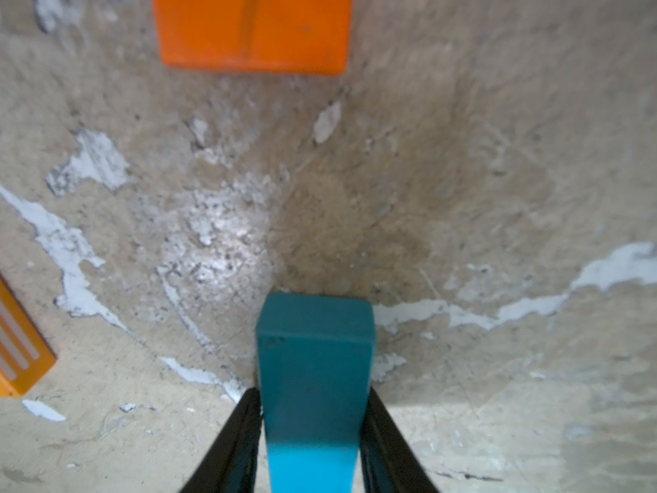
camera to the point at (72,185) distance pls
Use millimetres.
Depth: 64 millimetres.
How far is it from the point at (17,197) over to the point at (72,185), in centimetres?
1.7 centimetres
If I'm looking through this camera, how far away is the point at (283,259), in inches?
2.8 inches, roughly.
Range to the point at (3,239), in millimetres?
I'd estimate 70 millimetres.
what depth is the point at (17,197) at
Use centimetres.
Depth: 6.5 centimetres.
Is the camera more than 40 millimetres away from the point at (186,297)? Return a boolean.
True
